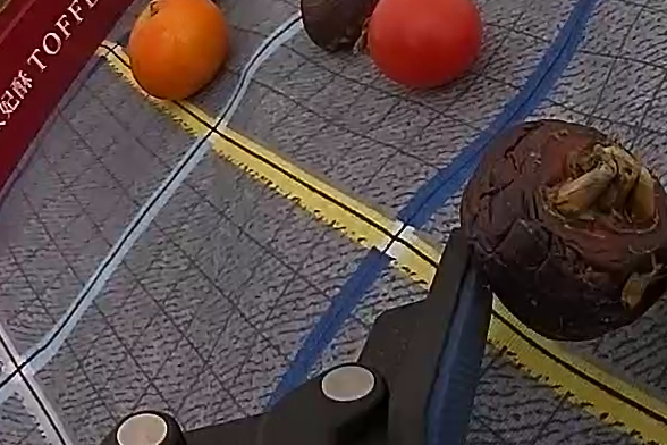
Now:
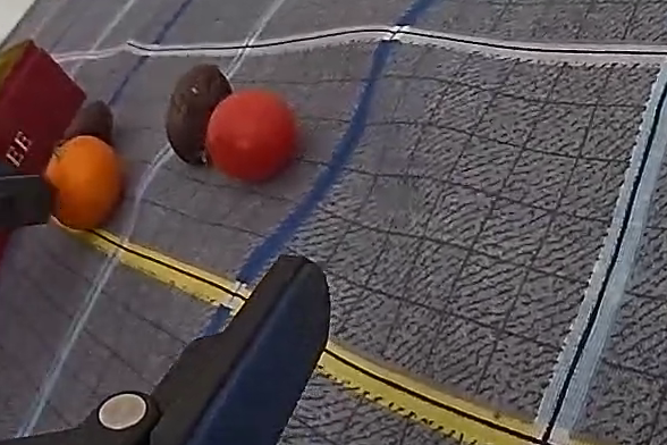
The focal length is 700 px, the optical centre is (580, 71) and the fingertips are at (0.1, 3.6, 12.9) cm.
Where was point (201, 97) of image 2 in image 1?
out of view
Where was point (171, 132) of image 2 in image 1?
[309, 7]
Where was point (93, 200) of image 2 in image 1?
[189, 68]
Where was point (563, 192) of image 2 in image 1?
out of view
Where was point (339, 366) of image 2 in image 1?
[536, 355]
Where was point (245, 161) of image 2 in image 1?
[416, 65]
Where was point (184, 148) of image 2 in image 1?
[320, 29]
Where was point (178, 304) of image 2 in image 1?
[304, 230]
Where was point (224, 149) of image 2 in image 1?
[390, 44]
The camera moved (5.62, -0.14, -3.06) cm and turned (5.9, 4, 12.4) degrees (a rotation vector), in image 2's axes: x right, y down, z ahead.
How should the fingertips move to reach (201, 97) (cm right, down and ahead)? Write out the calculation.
Match in image 1: out of view, so can't triangulate
Depth ≈ 23.4 cm
Right of the camera ≈ -14.2 cm
Down from the camera ≈ 0.9 cm
Offset = (right, down, depth) - fingertips = (-14.2, 0.9, 23.4) - (0.1, 3.6, 12.9) = (-14.3, -2.7, 10.5) cm
Between the fingers? no
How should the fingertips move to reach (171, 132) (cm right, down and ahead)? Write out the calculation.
Match in image 1: (309, 7)
Lens distortion: too large to triangulate
Depth ≈ 23.6 cm
Right of the camera ≈ -15.8 cm
Down from the camera ≈ 2.3 cm
Offset = (right, down, depth) - fingertips = (-15.8, 2.3, 23.6) - (0.1, 3.6, 12.9) = (-15.9, -1.3, 10.7) cm
Between the fingers? no
